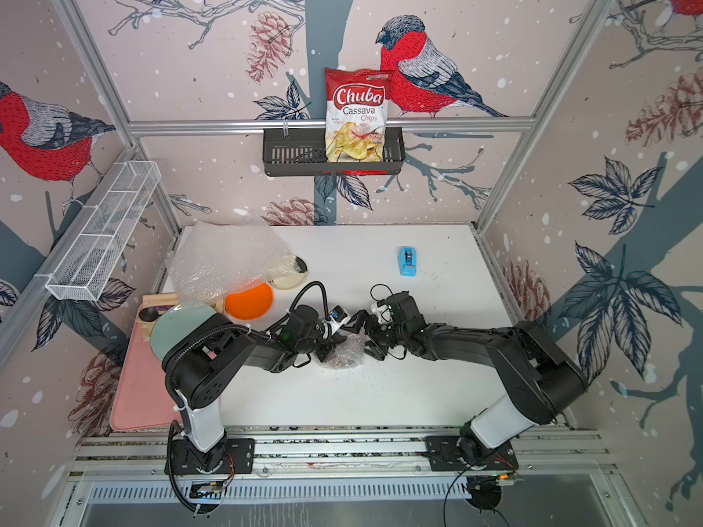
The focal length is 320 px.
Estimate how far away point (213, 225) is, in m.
1.19
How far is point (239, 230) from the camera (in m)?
1.21
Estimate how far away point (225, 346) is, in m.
0.55
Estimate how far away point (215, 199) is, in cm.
117.0
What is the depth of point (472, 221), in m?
1.26
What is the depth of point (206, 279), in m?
1.00
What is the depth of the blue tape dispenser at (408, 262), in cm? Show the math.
Edge pixels: (408, 246), (408, 278)
Actual size ≈ 11.2 cm
Size in pixels = 278 - 246 = 32 px
Depth = focal length × actual size / size in pixels = 320 × 11.2 / 32 = 112.0 cm
